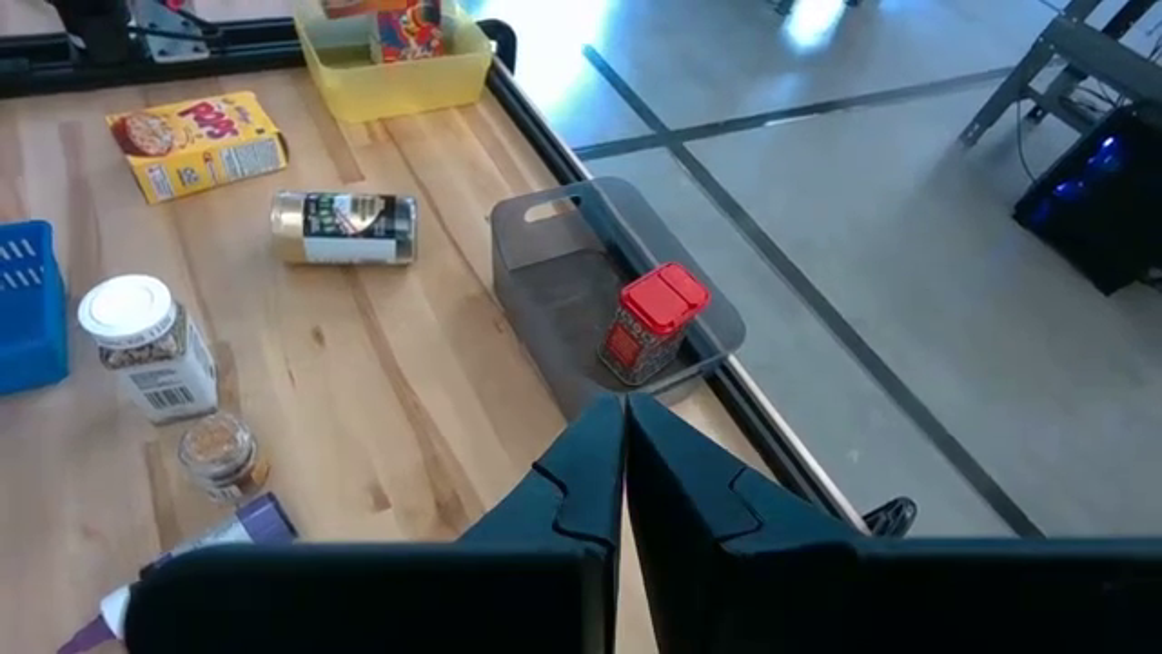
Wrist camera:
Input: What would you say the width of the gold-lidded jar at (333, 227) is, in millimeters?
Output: 56mm
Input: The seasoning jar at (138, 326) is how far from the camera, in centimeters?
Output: 32.8cm
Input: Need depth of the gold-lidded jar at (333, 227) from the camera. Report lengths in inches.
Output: 18.5in
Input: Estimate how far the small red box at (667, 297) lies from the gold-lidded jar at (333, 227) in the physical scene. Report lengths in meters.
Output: 0.269m
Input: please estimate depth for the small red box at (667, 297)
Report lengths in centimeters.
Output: 44.7cm
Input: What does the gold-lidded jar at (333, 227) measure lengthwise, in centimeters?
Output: 11.1cm
